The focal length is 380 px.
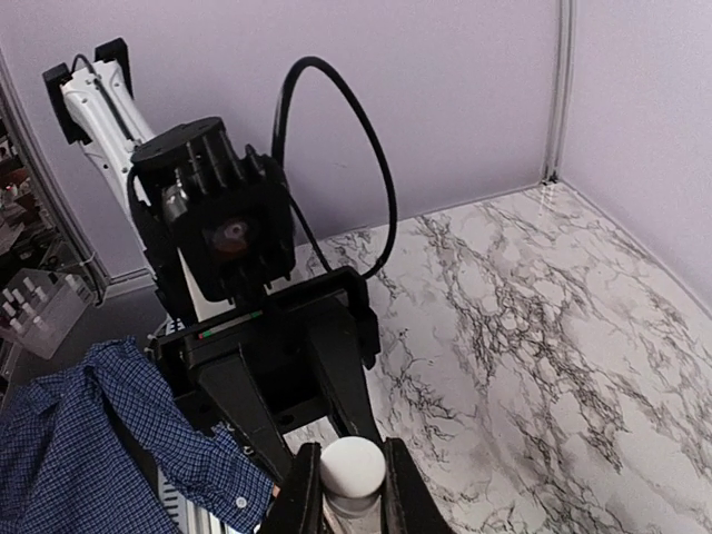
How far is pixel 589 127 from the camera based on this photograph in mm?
654

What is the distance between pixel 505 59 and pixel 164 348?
2.486 feet

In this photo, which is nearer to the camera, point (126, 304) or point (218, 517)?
point (218, 517)

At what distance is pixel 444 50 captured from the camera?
60.1 centimetres

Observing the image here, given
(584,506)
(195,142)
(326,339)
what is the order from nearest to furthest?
1. (195,142)
2. (326,339)
3. (584,506)

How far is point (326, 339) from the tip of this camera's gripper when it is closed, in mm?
58

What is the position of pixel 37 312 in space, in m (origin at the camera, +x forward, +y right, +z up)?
(0.568, -0.596, -0.093)

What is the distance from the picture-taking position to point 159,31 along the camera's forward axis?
0.468 m

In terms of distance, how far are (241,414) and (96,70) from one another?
0.370 metres

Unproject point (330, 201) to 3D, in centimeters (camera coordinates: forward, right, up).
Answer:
(73.2, -3.0, 11.9)

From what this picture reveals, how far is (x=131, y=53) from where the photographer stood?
0.475 metres

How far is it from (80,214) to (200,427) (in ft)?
2.087

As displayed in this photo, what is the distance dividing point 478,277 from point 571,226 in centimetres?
24.6

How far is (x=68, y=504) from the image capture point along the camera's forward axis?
0.315 metres

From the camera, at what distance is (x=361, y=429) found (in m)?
0.124

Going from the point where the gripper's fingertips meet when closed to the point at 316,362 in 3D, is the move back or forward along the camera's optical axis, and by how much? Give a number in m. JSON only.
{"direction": "forward", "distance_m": 0.049}

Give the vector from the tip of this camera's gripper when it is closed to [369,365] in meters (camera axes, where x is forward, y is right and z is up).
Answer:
(0.108, 0.011, -0.003)

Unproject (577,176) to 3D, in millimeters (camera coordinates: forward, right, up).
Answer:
(735, 516, 195)

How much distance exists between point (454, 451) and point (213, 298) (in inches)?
14.06

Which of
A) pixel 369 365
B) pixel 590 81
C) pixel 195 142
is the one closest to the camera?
pixel 195 142

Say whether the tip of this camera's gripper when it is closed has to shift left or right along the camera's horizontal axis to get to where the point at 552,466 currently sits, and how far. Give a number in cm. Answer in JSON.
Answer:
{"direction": "right", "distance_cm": 22.5}

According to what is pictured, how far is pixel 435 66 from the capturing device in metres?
0.616

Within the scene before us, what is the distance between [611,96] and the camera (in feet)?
1.860

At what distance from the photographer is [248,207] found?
10.4 cm

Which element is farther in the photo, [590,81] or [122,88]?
[590,81]

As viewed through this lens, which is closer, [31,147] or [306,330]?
[306,330]

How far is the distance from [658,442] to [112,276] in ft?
3.132
